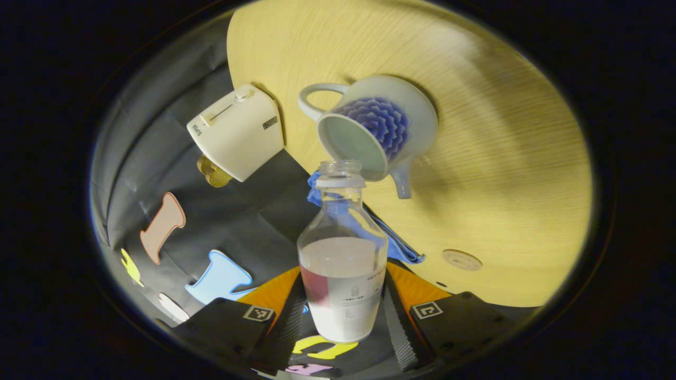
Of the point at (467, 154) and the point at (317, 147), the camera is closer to the point at (467, 154).
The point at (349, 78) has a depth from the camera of 5.0 inches.
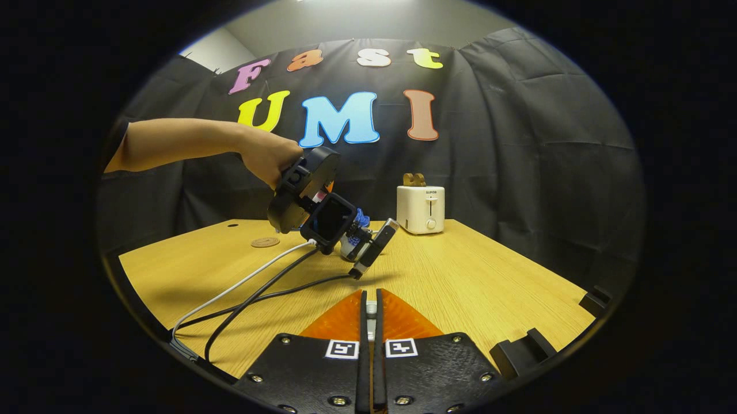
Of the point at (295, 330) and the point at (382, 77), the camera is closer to the point at (295, 330).
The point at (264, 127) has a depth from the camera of 27.0 inches.
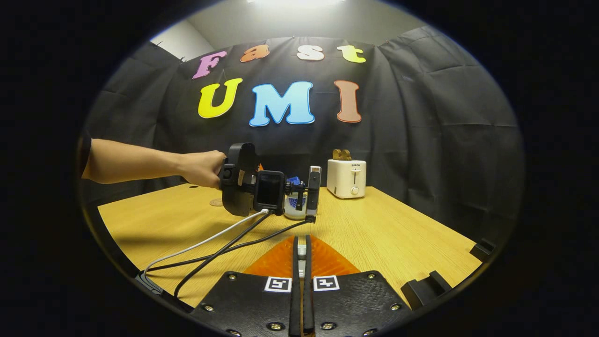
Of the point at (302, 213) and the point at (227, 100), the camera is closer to the point at (302, 213).
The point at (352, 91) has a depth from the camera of 28.9 inches.
